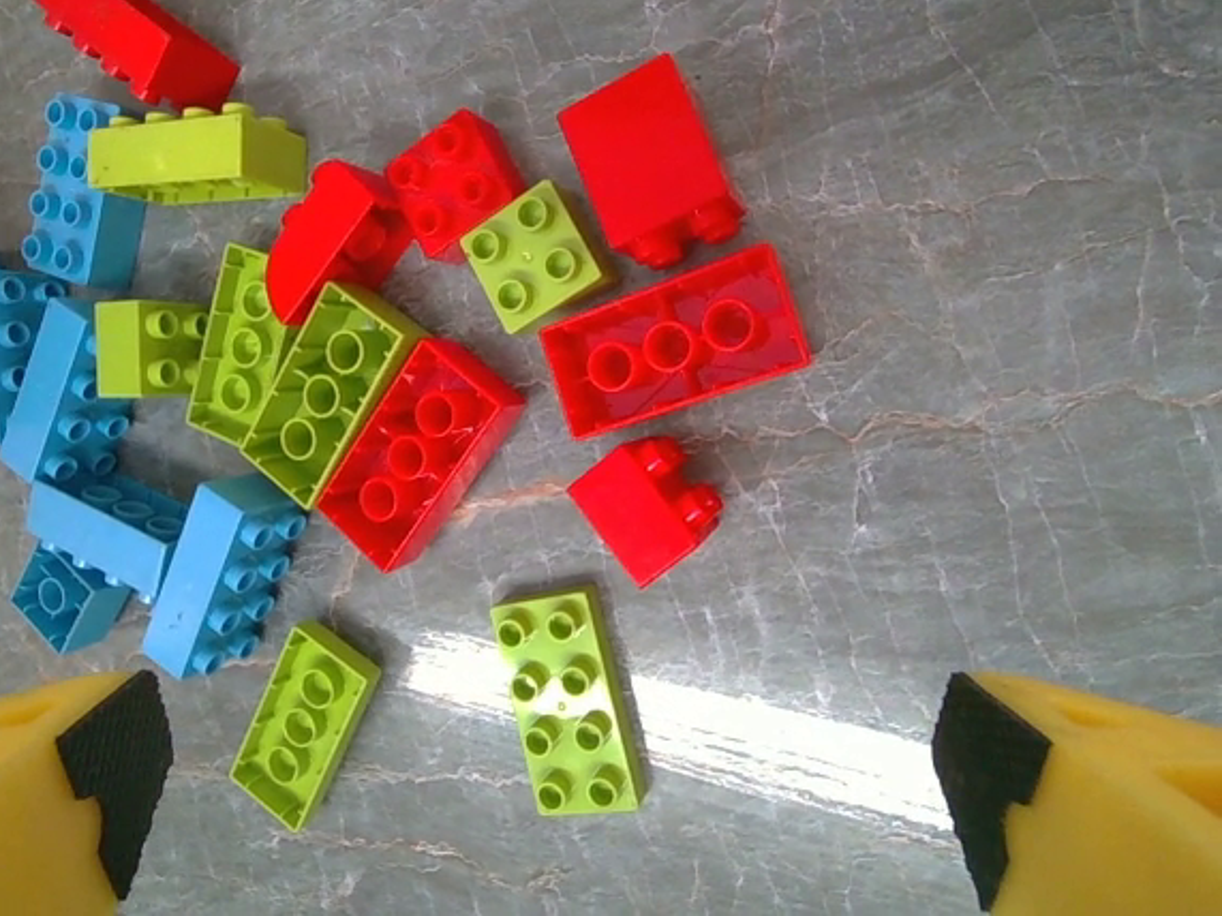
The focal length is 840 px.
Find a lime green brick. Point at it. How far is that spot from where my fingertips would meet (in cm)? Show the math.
Where the fingertips would meet: pixel (549, 710), depth ≈ 9.3 cm
Lime green brick: pixel (568, 703), depth ≈ 24.2 cm
Ahead = object depth - fingertip depth = 24.2 - 9.3 = 14.9 cm
Right of the fingertips ≈ 0.6 cm
Down from the fingertips ≈ 5.4 cm
Total distance = sqrt(ahead^2 + right^2 + down^2) = sqrt(14.9^2 + 0.6^2 + 5.4^2) = 15.9 cm
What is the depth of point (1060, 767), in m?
0.072
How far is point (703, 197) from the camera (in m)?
0.200
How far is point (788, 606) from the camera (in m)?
0.226
